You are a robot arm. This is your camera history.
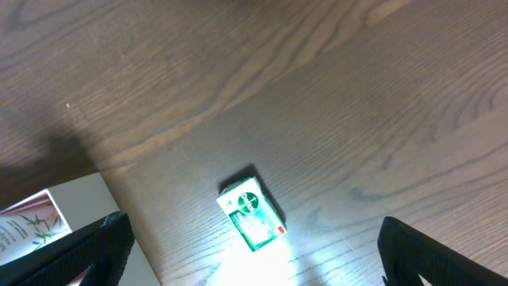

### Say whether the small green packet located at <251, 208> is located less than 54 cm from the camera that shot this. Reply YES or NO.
YES

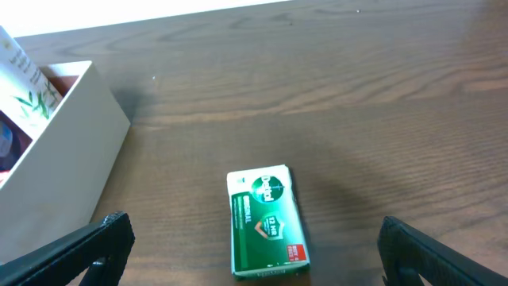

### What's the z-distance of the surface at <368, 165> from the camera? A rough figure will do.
around 26 cm

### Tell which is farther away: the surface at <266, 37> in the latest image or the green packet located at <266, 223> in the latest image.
the surface at <266, 37> in the latest image

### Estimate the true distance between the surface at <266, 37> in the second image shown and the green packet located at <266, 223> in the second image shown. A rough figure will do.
around 35 cm

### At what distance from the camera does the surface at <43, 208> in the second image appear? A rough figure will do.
around 19 cm

